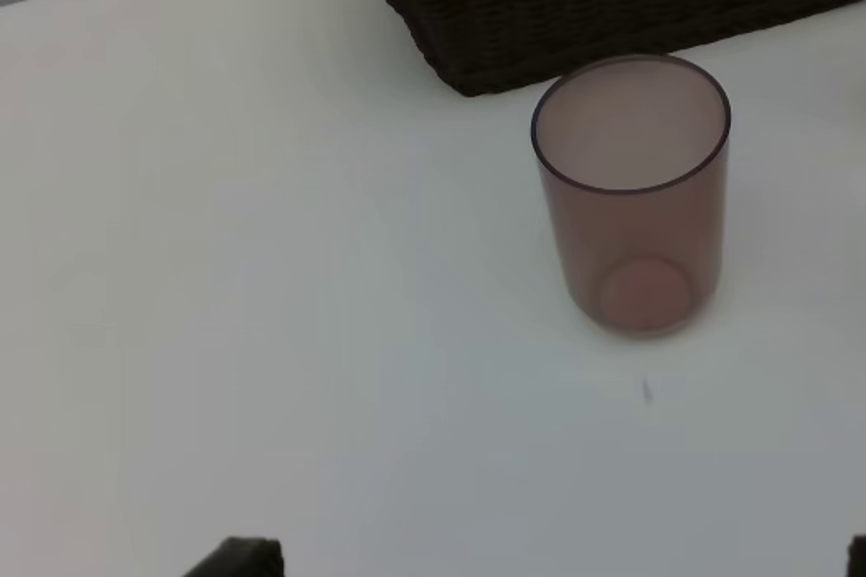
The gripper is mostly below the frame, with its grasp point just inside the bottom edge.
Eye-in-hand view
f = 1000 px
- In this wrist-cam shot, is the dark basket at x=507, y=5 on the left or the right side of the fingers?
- Left
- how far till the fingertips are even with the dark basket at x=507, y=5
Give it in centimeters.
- 35.5 cm
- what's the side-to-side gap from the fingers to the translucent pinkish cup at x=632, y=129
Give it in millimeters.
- Right 34 mm
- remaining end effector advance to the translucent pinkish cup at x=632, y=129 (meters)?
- 0.270 m
